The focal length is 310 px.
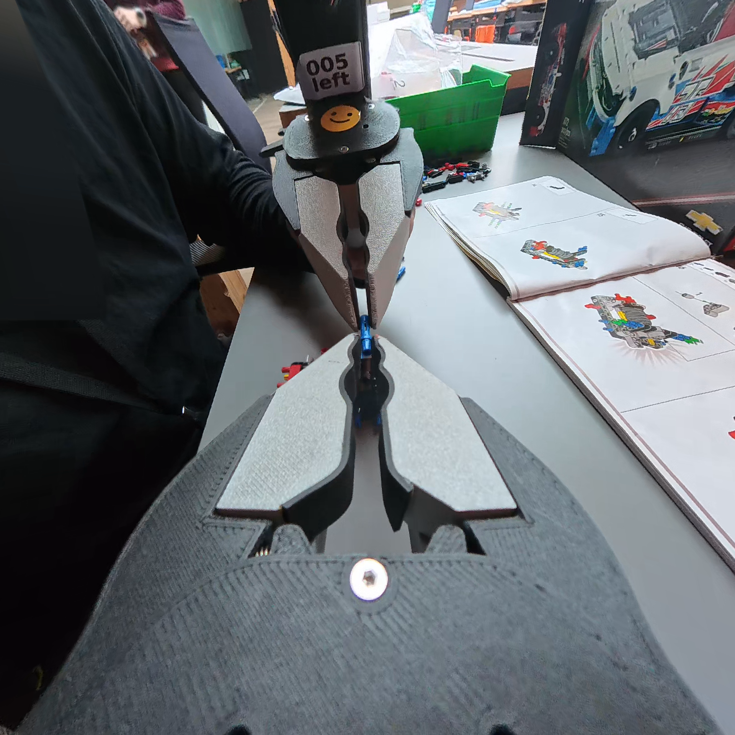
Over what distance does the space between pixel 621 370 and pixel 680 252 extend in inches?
6.65

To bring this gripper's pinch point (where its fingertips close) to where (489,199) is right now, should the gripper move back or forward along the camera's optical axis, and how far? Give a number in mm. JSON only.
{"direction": "forward", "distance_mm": 292}

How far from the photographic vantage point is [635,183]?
376mm

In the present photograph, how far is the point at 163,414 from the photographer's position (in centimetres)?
25.5

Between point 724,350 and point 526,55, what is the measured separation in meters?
1.009

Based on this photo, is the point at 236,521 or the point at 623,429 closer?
the point at 236,521

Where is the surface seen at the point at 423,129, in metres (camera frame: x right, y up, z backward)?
(0.100, 0.427, -0.553)

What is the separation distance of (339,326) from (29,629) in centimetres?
33.8

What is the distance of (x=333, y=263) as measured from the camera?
0.160 metres

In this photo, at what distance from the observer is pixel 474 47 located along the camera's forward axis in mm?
1164

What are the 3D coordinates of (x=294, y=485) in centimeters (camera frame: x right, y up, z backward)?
(-1.6, -2.6, -6.9)

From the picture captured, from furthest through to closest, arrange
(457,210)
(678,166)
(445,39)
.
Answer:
(445,39), (457,210), (678,166)

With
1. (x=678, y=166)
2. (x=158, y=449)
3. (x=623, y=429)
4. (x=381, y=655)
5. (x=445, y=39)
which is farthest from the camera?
(x=445, y=39)

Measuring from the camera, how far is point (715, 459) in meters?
0.176

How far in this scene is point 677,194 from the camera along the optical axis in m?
0.322

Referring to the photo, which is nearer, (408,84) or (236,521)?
(236,521)

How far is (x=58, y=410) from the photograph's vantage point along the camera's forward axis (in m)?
0.192

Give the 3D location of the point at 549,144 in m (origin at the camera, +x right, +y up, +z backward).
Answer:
(0.321, 0.395, -0.545)

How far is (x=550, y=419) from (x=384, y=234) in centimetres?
16.5

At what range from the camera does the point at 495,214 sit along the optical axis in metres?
0.411

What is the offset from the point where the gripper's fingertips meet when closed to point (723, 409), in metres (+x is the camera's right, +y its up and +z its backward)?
(0.225, -0.040, -0.042)

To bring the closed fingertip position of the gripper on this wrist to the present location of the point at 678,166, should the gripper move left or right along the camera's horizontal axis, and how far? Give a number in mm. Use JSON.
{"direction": "right", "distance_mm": 324}

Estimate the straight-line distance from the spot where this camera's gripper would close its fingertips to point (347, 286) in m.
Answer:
0.029

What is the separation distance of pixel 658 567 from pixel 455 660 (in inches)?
7.09

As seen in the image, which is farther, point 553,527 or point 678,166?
point 678,166

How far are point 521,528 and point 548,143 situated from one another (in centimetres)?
70.9

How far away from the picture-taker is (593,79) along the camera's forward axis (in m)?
0.433
